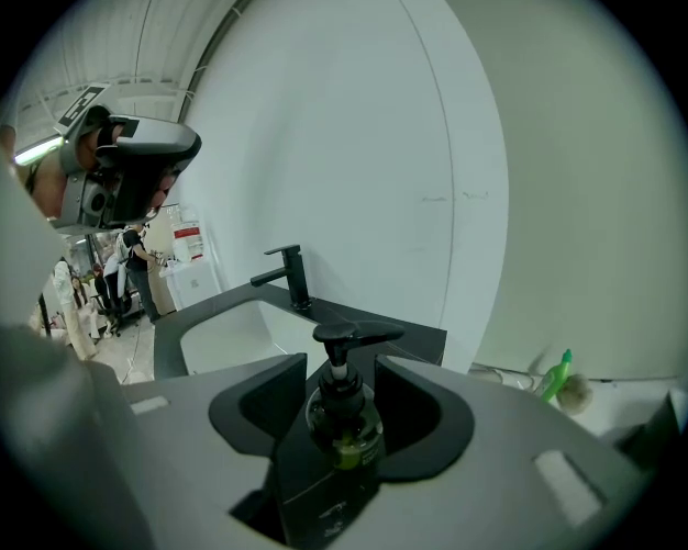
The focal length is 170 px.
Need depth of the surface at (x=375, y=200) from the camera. 32.5 centimetres
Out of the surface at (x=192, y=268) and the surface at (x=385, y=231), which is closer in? the surface at (x=385, y=231)
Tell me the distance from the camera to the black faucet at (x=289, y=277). 46.0 centimetres
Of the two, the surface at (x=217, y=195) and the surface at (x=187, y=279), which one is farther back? the surface at (x=187, y=279)
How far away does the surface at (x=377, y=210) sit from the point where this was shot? 33.0 centimetres
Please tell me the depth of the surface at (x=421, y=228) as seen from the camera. 29.3 centimetres
